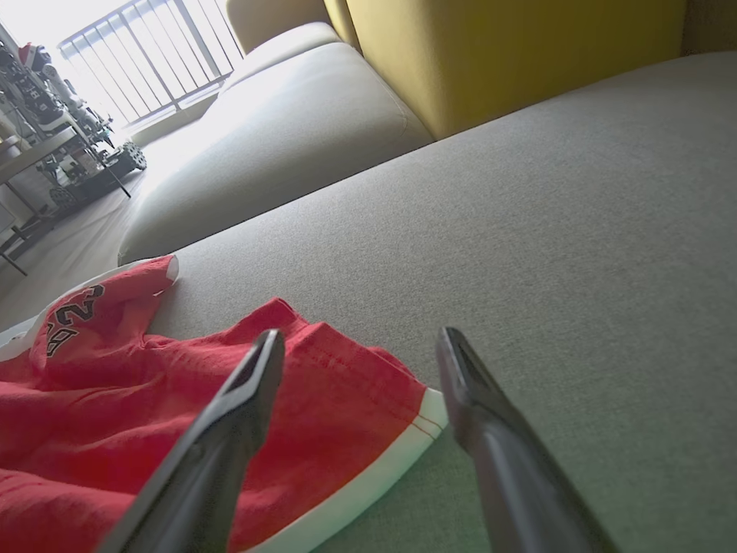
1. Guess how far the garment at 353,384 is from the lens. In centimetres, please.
16.7
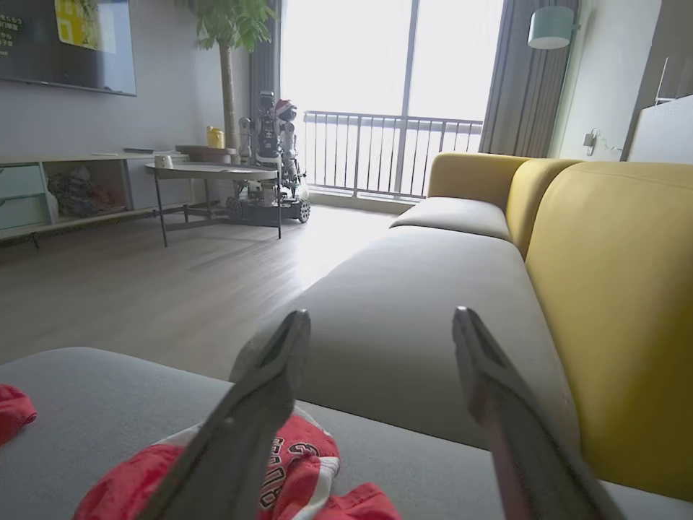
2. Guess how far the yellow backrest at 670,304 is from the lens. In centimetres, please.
36.9
